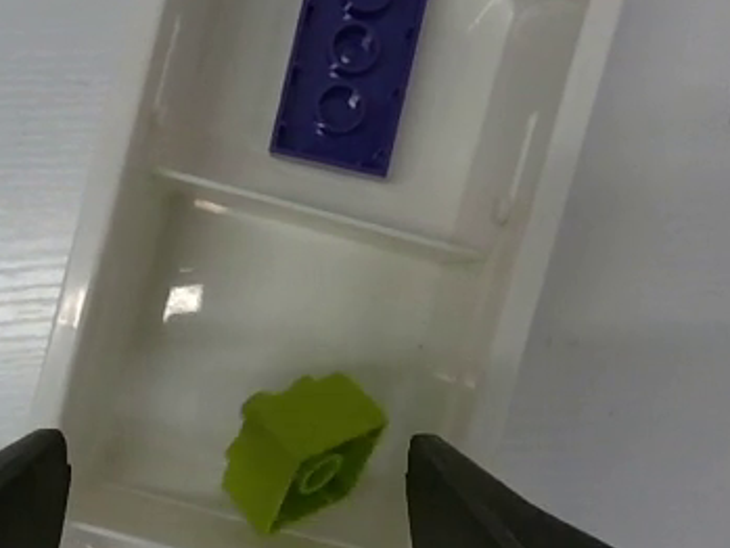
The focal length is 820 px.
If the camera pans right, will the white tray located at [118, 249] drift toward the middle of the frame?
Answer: no
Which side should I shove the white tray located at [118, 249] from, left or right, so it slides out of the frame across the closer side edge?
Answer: right
